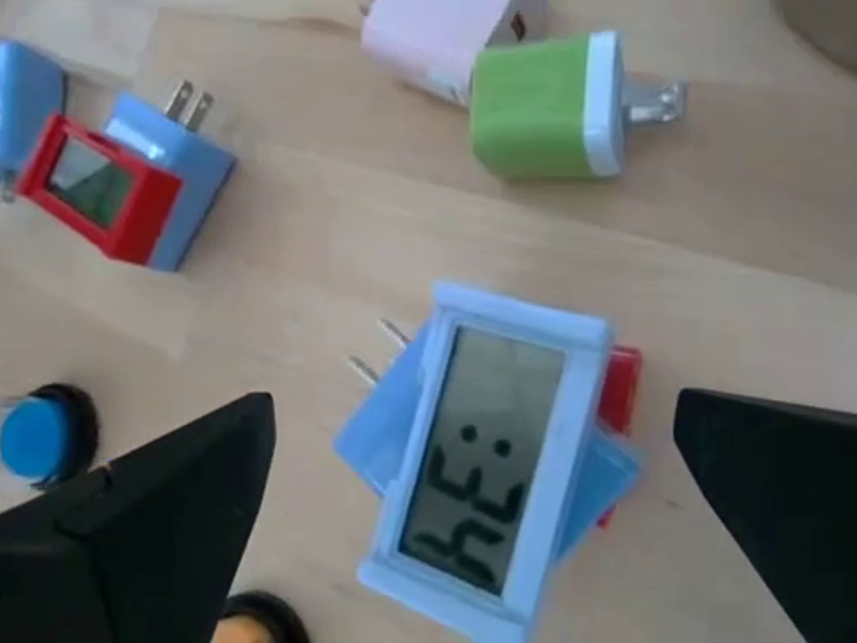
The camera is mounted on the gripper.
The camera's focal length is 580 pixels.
Does the grey display fall short of being as close to the camera as the red-and-blue block at (91, 170)?
no
If the grey display were perfectly sharp in this shot, would any blur on the red-and-blue block at (91, 170) come from it being behind the focus or in front of the focus?
behind the focus
Which direction, right or left, in the image should the grey display be carried to place it onto the red-and-blue block at (91, 170)?
left
If the red-and-blue block at (91, 170) rolls and bumps the grey display, does the grey display get pushed right or left as the camera sees it?
right
In image coordinates where y increases downward, which object has the smaller y value: the grey display or the red-and-blue block at (91, 170)?
the red-and-blue block
